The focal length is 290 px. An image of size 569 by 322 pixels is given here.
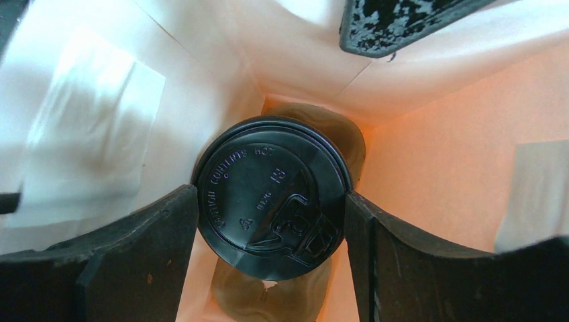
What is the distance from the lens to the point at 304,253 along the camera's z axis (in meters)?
0.144

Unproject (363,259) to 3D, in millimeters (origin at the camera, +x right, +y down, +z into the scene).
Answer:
(30, 37, 107)

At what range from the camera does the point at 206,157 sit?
146 mm

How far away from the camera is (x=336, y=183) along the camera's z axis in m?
0.140

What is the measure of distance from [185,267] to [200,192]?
0.037 metres

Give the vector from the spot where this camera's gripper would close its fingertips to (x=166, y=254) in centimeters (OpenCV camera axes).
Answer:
(-3.7, 1.8, -4.1)

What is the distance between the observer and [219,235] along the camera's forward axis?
0.148m

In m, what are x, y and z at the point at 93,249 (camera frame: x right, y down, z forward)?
(-0.046, 0.022, 0.070)

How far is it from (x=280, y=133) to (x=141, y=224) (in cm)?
7.2

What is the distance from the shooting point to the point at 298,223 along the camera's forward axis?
14.4 cm

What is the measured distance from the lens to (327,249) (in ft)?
0.468

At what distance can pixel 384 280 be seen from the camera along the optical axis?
85mm

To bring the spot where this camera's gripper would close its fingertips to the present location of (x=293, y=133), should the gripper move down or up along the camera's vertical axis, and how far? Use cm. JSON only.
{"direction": "up", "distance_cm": 3.1}

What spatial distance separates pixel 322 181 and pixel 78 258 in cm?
10.2

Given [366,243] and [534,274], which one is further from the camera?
[366,243]

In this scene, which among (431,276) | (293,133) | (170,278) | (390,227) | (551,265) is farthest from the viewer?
(293,133)

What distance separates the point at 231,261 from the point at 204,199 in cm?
3.5

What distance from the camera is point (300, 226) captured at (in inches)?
5.65

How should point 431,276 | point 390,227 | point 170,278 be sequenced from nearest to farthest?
point 431,276 → point 390,227 → point 170,278

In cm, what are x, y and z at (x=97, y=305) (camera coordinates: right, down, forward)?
(-4.5, 3.5, 6.9)

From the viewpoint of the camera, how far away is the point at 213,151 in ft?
0.478

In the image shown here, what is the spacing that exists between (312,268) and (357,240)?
0.039 m

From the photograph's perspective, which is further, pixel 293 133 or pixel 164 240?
pixel 293 133

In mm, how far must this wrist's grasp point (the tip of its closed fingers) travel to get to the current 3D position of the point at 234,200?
18

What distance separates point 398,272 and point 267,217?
8.0cm

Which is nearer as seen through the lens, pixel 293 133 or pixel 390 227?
pixel 390 227

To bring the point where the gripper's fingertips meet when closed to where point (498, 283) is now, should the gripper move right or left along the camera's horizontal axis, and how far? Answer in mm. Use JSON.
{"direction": "right", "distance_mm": 40}
